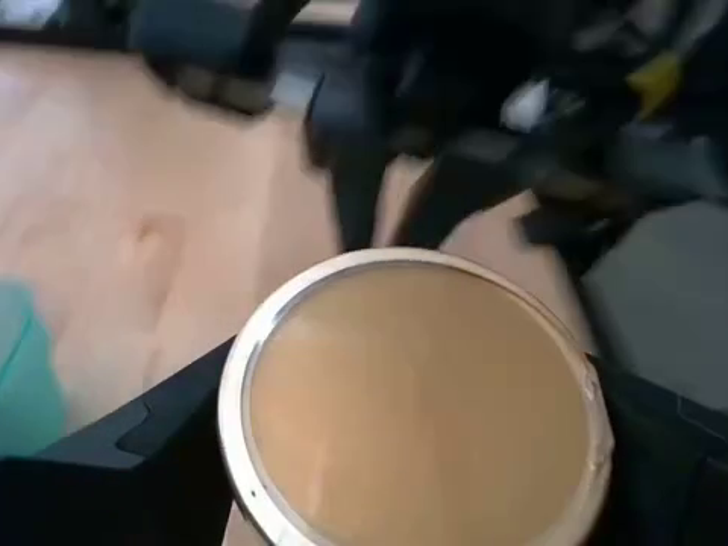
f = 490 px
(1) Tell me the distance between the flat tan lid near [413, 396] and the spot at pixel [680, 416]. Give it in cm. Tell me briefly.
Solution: Roughly 3.9 cm in a straight line.
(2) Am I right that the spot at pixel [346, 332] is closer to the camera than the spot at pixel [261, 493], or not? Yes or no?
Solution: No
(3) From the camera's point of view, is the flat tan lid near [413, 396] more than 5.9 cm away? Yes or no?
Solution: Yes
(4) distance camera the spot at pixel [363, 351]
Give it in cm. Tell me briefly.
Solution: Somewhere near 9.0 cm.
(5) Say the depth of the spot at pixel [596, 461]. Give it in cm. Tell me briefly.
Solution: Looks like 7.7 cm.
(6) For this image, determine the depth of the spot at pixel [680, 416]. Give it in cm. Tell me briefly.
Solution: 6.9 cm.
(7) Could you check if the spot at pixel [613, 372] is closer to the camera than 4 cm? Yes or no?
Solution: No
